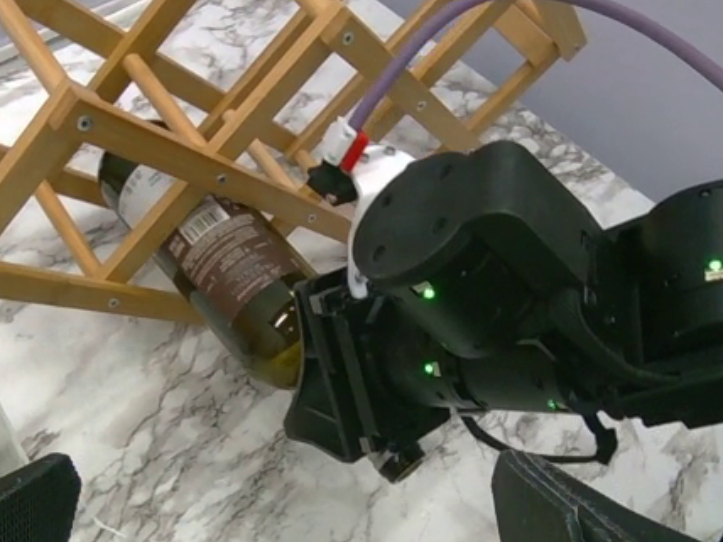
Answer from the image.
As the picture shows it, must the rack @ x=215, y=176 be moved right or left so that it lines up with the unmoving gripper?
right
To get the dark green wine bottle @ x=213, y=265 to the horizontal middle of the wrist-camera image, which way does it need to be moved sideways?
right
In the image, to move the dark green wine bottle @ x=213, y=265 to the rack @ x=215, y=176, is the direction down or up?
up
